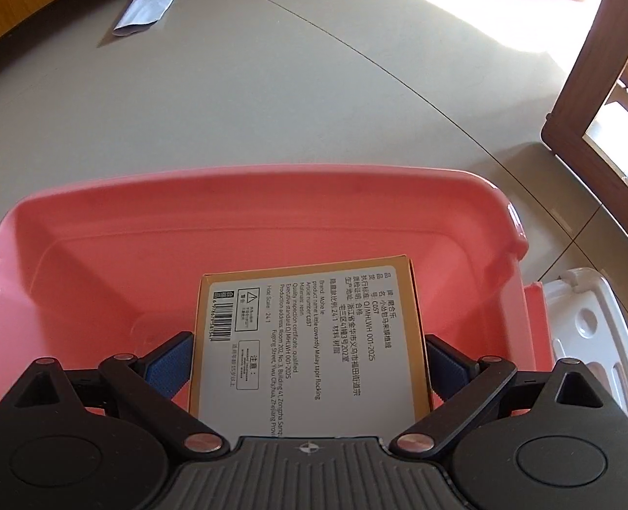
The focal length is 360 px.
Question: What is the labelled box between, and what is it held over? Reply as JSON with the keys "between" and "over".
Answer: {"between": "the two gripper jaws", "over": "the pink bin"}

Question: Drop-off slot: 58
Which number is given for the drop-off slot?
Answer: Slot 58

Question: I need to know which is nearer the camera, the point seen at (150, 2) or the open pink storage bin seen at (250, 199). Reply in plain English.
Answer: Of the point seen at (150, 2) and the open pink storage bin seen at (250, 199), nearest the camera position is the open pink storage bin.

Question: How far from the camera would you say the spot at pixel (103, 392) is? No need to be exact. Reply in plain English.
Answer: Seen from the camera, the spot at pixel (103, 392) lies at a depth of 8 cm.

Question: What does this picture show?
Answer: It shows a black gripper holding a labelled box above a pink plastic bin on a tiled floor.

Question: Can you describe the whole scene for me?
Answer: A black gripper holds a box with orange-yellow edges and a white printed label over an open pink plastic bin. The bin sits on a pale tiled floor, with a white plastic item beside it on the right. A brown wooden frame stands at the upper right, and a silvery wrapper-like item lies near the top left.

Question: dist the point seen at (150, 2) to the open pink storage bin seen at (250, 199)? No need to be exact. Reply in plain English.
Answer: The Euclidean distance from the point seen at (150, 2) to the open pink storage bin seen at (250, 199) measures 73 cm.

